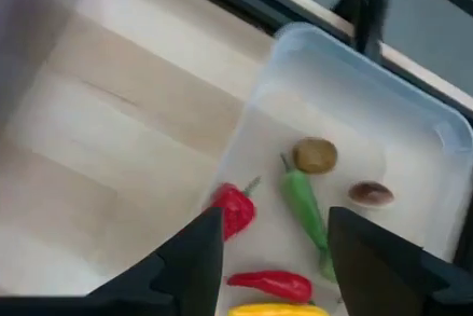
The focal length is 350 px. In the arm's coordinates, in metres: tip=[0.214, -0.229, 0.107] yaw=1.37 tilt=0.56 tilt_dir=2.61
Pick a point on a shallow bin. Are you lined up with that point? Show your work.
Shallow bin: at (448, 125)
Where the gripper would land: (236, 224)
Error right in the picture ≈ 0.121 m
Error up in the picture ≈ 0.057 m
Picture right, in the arm's axes = (cos(yaw), sin(yaw)) = (cos(1.37), sin(1.37)) = (0.199, 0.980)
Picture up, in the arm's axes = (-sin(yaw), cos(yaw)) = (-0.980, 0.199)
Move = error right × picture right + error up × picture up = 0.121 × (0.199, 0.980) + 0.057 × (-0.980, 0.199) = (-0.032, 0.130) m
Target = tip + move = (0.214, -0.229) + (-0.032, 0.130) = (0.182, -0.099) m
Distance to move = √((-0.032)² + 0.130²) = 0.134 m
Lined up (within 0.02 m)? 0.134 ≥ 0.02, so no
